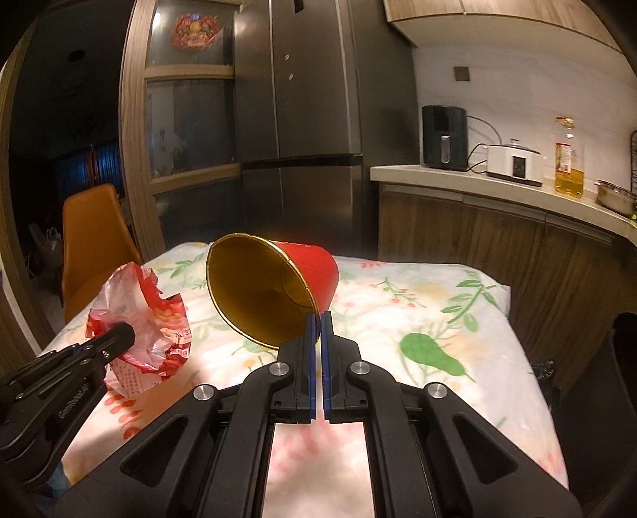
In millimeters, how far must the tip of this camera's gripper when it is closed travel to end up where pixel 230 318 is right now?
59

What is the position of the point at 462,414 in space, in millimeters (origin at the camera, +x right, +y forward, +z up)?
(43, 52, -45)

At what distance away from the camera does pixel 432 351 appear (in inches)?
9.71

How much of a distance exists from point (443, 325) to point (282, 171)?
895mm

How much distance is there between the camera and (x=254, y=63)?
855 mm

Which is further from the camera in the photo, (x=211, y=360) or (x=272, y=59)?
(x=272, y=59)

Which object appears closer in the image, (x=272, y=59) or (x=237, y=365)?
(x=237, y=365)

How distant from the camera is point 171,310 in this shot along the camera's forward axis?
0.596 ft

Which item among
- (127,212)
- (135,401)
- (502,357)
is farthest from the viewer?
(127,212)

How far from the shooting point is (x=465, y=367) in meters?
0.218

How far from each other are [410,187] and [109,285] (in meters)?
0.855

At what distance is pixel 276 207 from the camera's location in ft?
3.591

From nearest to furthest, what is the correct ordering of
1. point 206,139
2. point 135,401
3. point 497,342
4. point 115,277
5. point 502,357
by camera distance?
point 115,277, point 135,401, point 502,357, point 497,342, point 206,139

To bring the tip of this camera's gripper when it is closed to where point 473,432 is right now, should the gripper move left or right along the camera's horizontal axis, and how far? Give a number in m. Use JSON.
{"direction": "right", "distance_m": 0.043}

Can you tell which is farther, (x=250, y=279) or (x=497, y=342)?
(x=497, y=342)

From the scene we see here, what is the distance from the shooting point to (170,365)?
0.494ft

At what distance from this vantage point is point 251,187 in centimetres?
118.8

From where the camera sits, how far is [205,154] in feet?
3.699

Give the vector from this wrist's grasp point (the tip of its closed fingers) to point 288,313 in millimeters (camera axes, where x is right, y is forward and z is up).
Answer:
(-21, 40, 0)

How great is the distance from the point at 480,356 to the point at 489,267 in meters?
0.591

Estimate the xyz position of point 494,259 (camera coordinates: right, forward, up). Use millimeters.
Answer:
(580, 654, 2)

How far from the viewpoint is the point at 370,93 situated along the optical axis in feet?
2.442

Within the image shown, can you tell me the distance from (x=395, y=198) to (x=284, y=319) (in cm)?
79.1

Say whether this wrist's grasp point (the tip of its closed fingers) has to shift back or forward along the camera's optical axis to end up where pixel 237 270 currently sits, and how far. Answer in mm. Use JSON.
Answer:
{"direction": "forward", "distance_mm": 30}

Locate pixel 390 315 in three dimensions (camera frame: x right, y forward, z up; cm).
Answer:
(9.7, 30.9, -7.3)

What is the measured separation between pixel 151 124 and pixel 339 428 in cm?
130.6

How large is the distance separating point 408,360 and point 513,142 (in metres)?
1.077
